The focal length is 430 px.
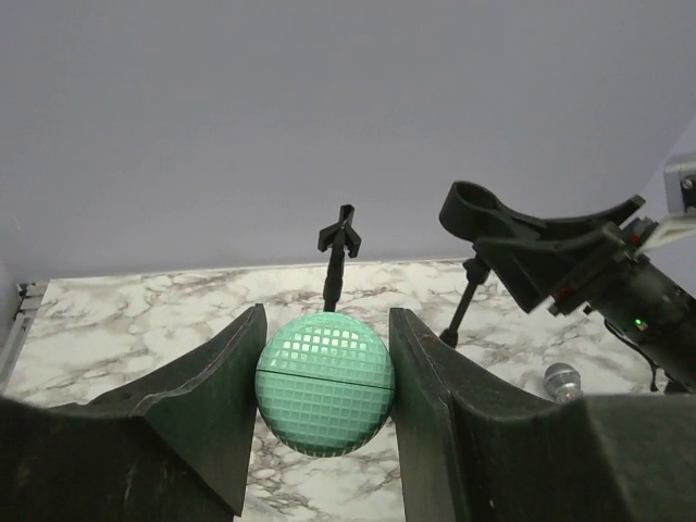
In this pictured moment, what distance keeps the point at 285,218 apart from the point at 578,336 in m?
0.562

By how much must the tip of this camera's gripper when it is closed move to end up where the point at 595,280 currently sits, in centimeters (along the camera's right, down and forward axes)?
(19.9, -0.8, 18.4)

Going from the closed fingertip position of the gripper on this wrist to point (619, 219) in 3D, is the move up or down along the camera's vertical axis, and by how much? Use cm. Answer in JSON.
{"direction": "up", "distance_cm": 5.9}

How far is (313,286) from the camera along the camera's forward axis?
29.95 inches

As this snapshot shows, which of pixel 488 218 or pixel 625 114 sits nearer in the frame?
pixel 488 218

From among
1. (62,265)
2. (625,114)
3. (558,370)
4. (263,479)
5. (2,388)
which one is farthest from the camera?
(625,114)

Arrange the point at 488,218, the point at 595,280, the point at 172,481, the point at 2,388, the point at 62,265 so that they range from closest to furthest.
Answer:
1. the point at 172,481
2. the point at 595,280
3. the point at 488,218
4. the point at 2,388
5. the point at 62,265

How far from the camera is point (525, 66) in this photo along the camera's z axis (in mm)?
656

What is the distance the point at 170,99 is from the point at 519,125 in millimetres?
553

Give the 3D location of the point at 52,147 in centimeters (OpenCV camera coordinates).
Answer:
(-40.2, -16.0, 56.7)

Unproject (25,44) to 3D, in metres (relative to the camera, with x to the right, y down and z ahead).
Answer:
(-0.376, -0.256, 0.487)

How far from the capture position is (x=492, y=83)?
0.660m

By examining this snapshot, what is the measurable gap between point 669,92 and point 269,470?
90.1cm

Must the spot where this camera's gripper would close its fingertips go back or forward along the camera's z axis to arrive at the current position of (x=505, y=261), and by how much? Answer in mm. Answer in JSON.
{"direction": "forward", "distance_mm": 233}

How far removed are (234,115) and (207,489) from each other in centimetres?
59.2

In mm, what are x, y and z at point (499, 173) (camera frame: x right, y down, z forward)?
(274, -171, 783)

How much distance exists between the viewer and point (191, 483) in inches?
3.01

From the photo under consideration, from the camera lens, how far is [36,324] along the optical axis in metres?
0.617

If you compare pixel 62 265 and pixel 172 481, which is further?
pixel 62 265

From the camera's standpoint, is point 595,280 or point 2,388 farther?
point 2,388

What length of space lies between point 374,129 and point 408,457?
2.022 ft

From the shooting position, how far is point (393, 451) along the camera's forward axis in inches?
21.59

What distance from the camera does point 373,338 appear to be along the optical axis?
11.4 centimetres

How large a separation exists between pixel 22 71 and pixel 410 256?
2.181 ft

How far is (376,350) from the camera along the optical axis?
11.2cm

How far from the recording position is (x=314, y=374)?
108mm

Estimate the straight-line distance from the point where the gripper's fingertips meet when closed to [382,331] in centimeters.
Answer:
56.5
